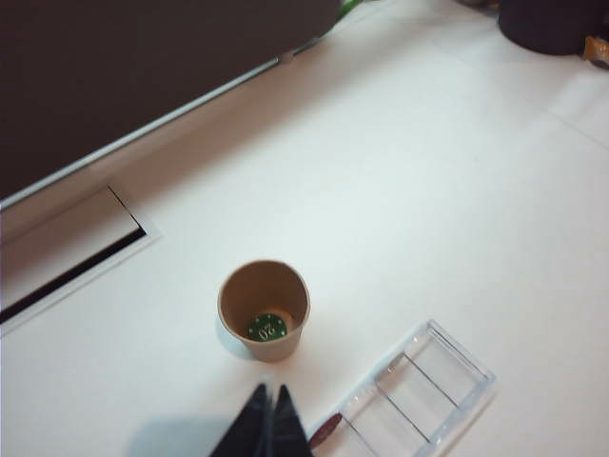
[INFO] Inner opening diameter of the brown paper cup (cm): 7.0
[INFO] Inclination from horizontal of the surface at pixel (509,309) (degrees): 0
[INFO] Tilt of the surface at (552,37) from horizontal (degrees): 85
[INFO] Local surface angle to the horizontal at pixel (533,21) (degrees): 85
